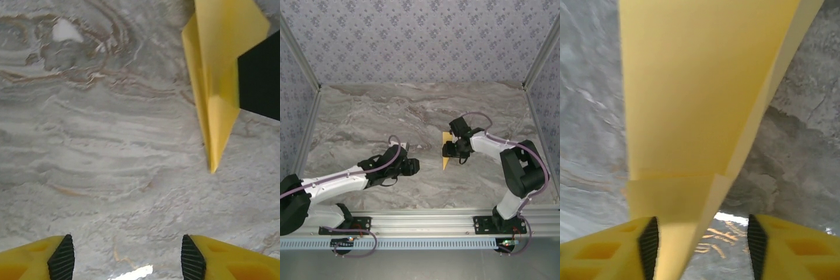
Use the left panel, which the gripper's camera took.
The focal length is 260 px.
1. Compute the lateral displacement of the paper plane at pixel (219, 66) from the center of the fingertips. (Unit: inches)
3.3 inches right.
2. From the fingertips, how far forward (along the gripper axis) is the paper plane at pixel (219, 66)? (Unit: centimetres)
~17.9 centimetres.
